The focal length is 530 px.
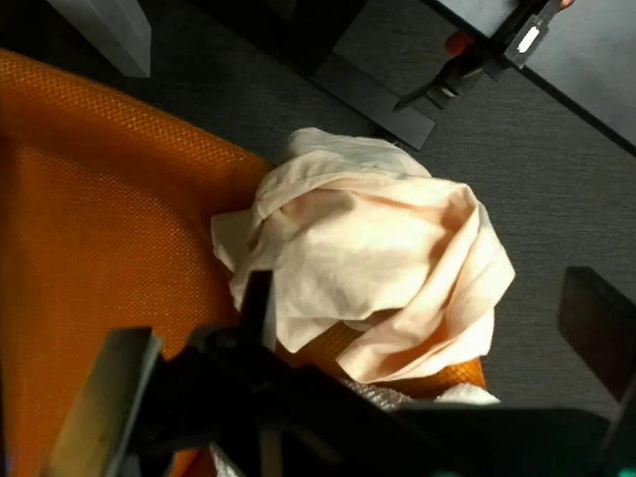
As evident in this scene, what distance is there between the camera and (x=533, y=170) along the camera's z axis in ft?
3.913

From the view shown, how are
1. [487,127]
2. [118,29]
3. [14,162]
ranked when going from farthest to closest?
[487,127] > [118,29] > [14,162]

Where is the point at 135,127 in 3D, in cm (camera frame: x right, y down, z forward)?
(-15.9, -9.8, 46.2)

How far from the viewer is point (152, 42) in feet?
3.493

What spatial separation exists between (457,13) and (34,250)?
55.4cm

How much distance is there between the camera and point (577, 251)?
124.1 cm

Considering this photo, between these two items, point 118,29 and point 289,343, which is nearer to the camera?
point 289,343

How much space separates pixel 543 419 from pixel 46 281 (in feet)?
2.239

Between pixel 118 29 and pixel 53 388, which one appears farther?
pixel 118 29

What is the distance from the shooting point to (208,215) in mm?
556

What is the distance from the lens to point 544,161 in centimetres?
119.2

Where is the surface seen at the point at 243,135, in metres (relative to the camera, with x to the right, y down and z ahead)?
(-0.156, -0.217, 1.108)

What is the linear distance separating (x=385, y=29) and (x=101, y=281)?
0.791 metres

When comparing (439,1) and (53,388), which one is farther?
(53,388)

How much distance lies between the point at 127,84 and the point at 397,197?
89.5 centimetres

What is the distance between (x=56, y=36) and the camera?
1.031m

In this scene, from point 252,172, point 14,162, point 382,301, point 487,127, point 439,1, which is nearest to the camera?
point 382,301

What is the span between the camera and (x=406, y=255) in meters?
0.329

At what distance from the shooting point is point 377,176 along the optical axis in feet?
1.080

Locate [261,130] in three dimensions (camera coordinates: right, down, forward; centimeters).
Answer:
(-12.0, -22.8, 110.9)

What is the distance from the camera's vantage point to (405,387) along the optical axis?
0.360 metres

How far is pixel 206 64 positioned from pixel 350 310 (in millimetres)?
895

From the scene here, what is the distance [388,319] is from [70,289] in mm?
481
